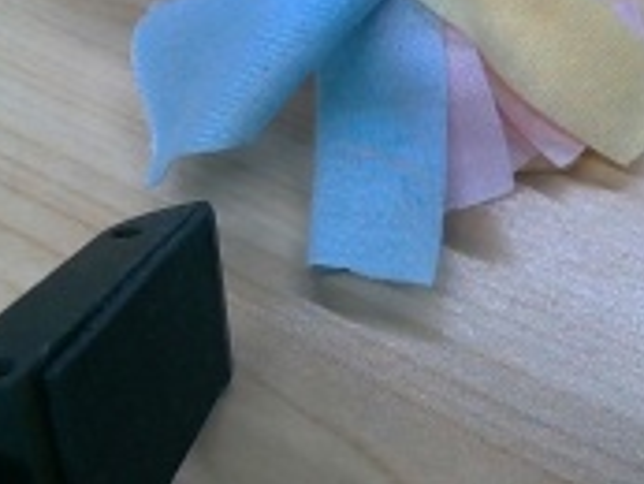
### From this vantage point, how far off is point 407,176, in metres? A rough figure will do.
0.10 metres

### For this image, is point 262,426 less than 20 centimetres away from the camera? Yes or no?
yes

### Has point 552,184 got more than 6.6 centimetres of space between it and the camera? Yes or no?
yes

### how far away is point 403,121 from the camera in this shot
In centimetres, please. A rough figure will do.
10 centimetres

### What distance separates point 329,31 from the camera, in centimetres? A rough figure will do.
9 centimetres

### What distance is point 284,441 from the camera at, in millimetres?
100 millimetres

